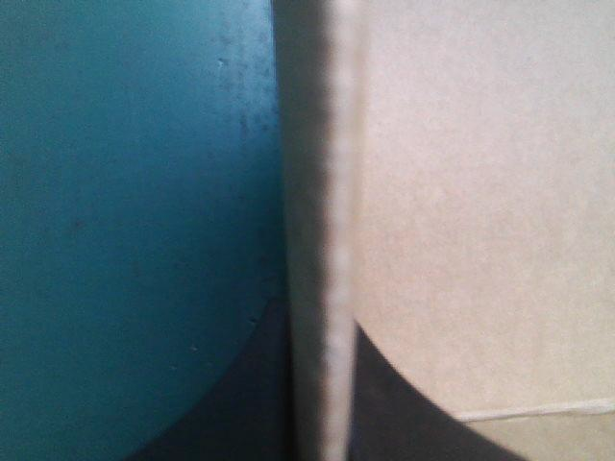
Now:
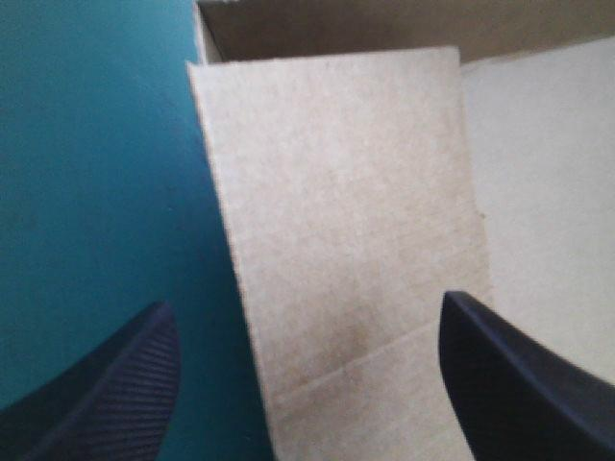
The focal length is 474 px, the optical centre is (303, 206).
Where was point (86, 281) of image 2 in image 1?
[109, 126]
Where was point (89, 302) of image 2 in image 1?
[110, 150]
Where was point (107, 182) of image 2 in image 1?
[151, 18]
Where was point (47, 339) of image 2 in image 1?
[56, 181]
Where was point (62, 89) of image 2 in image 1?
out of view
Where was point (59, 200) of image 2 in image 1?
[93, 26]
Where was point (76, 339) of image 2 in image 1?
[88, 188]
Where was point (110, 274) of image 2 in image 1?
[137, 123]
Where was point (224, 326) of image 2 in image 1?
[251, 206]
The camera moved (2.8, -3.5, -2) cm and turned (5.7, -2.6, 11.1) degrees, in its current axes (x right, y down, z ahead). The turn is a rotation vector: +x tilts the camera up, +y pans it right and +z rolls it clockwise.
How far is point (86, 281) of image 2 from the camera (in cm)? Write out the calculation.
In image 1: (109, 126)
Lens distortion: small
Without the rotation = (109, 126) rotated by (-5.7, 2.6, -11.1) degrees = (128, 210)
Shift in y = 210 - 281 = -71 px
Pixels from centre = 210 - 206 = 4 px
Depth = (focal length * move down - pixels from centre * move ahead) / shift = (474 * (-3.5) - 4 * (-2)) / (-71) = (-1659 - (-8)) / (-71) = -1651 / (-71) = 23.3 cm
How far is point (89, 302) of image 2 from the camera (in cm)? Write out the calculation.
In image 1: (110, 150)
Lens distortion: small
Without the rotation = (110, 150) rotated by (-5.7, 2.6, -11.1) degrees = (133, 233)
Shift in y = 233 - 302 = -69 px
Pixels from centre = 233 - 206 = 27 px
Depth = (focal length * move down - pixels from centre * move ahead) / shift = (474 * (-3.5) - 27 * (-2)) / (-69) = (-1659 - (-54)) / (-69) = -1605 / (-69) = 23.3 cm
